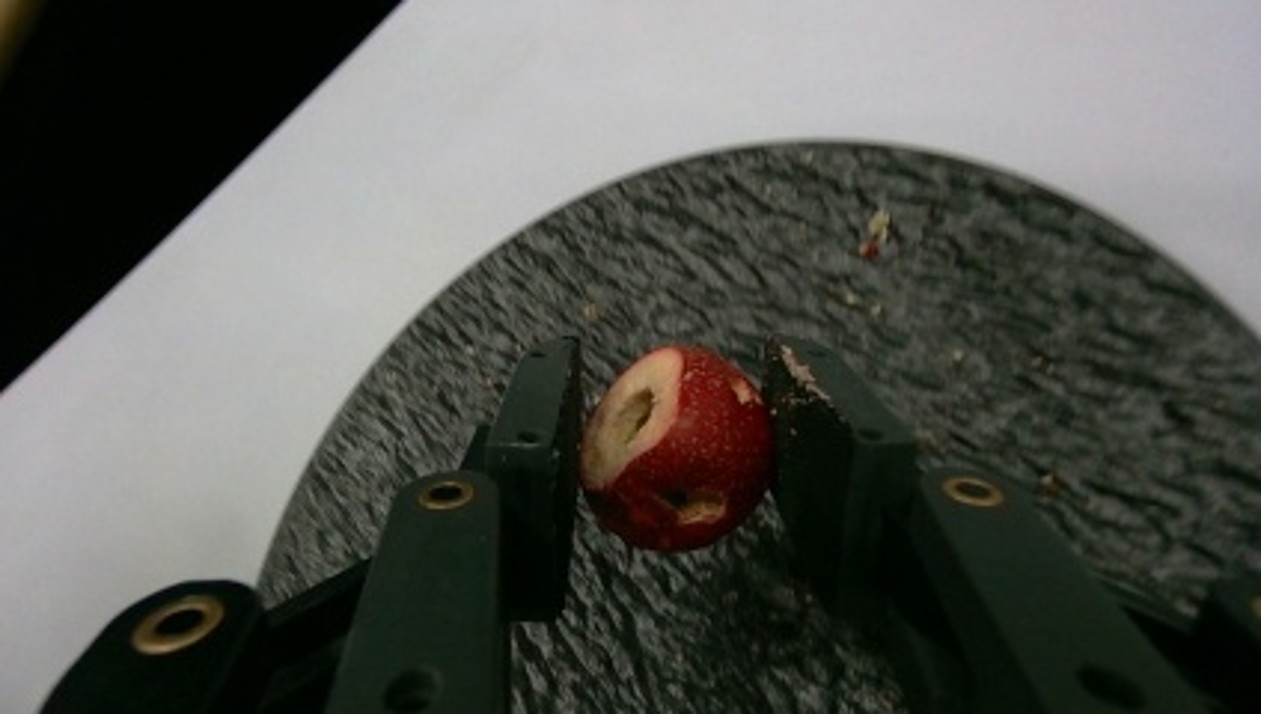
Question: How wide must the gripper open to fit around the small red fruit located at (682,447)?
(1) 29 mm
(2) 15 mm
Answer: (1)

Question: Of the two, the plate located at (1042,343) and the small red fruit located at (682,447), which is closest to the camera?
(1) the small red fruit
(2) the plate
Answer: (1)

